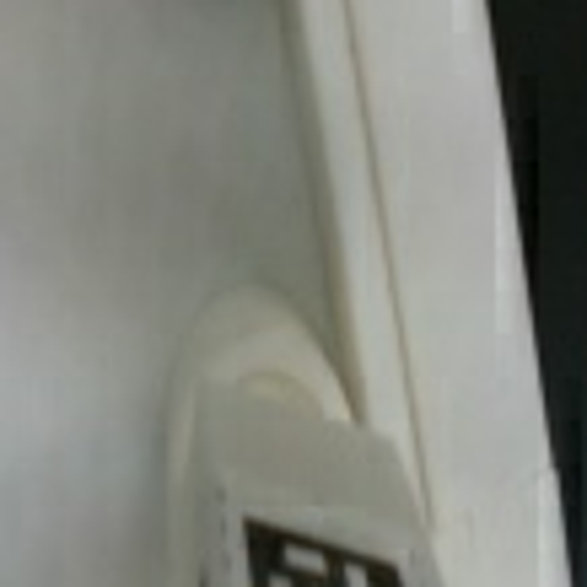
<question>Let me know the depth of the surface at <508, 573>. I need it in centimetres. No need to be exact.</question>
<answer>15</answer>
<question>The surface at <180, 395> — depth? I need it in centimetres. No need to be exact.</question>
<answer>15</answer>
<question>Report the point-to-point distance between the surface at <234, 358> and the surface at <508, 573>. I need it in centimetres. No need to be exact.</question>
<answer>5</answer>
